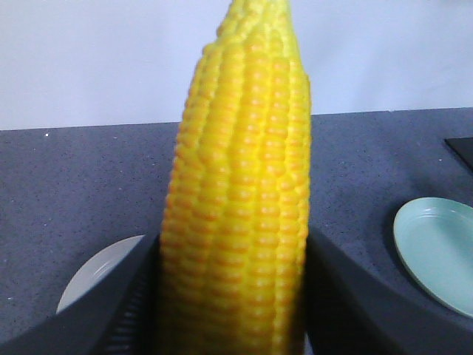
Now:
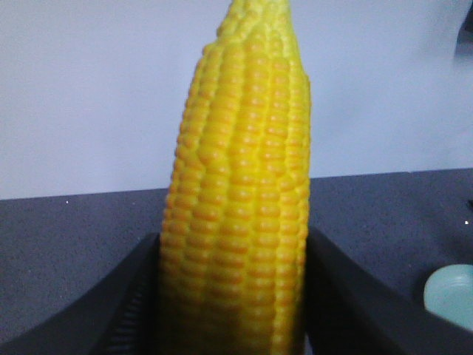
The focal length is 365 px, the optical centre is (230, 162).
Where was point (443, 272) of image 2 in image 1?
[413, 205]
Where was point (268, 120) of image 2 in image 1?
moved
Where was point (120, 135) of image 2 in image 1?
[98, 66]
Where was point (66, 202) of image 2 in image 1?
[46, 135]
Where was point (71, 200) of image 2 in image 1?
[50, 133]
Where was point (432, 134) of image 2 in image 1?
[416, 73]
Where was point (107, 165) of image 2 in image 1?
[86, 97]
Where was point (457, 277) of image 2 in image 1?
[426, 209]
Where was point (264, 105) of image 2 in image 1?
moved
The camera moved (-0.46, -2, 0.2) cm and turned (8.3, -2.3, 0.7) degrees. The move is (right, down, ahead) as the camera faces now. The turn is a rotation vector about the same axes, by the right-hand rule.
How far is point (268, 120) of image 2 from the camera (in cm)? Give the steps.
Match in image 1: it moved, so can't triangulate
Estimated depth ≈ 10.2 cm
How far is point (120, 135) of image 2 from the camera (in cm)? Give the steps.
Match in image 1: (98, 66)
Lens distortion: small
With the camera's turn undone = (98, 66) rotated by (-8.3, 2.3, -0.7) degrees = (117, 123)
Disparity in y = 123 - 135 = -12 px
Pixels from centre = 123 - 162 = -39 px
Depth = (focal length × move down - pixels from centre × move ahead) / disparity = (365 × (-2) - (-39) × 0.2) / (-12) = (-730 - (-7.8)) / (-12) = -722.2 / (-12) = 60.2 cm
